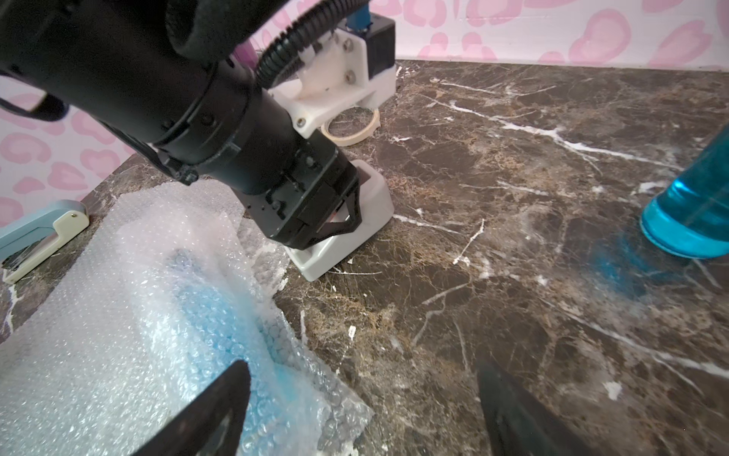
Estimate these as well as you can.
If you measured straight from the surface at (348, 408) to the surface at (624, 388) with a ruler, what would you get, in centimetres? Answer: about 19.2 cm
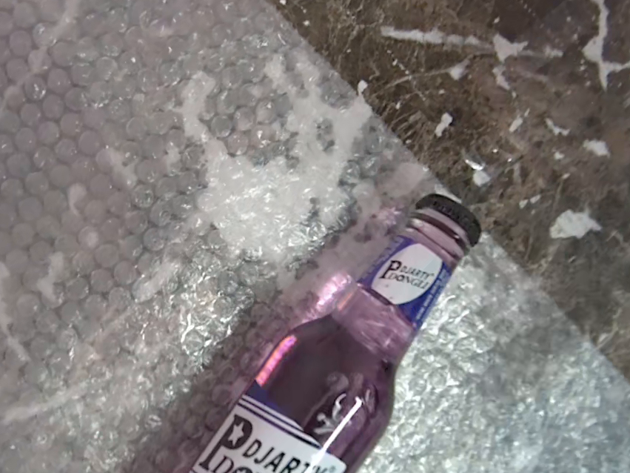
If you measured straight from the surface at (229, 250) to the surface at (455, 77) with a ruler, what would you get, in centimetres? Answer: about 13.6 cm
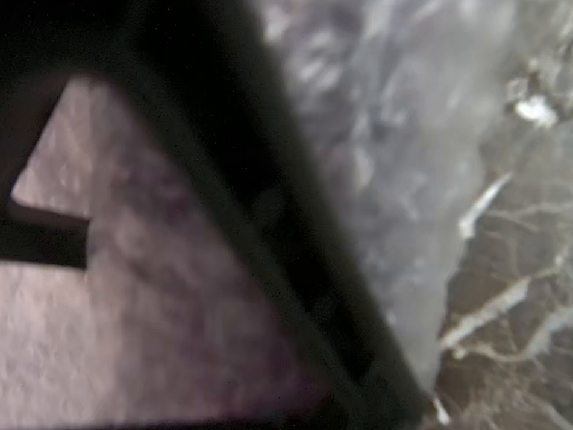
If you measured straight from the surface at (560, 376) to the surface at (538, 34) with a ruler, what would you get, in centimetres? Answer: about 6.8 cm
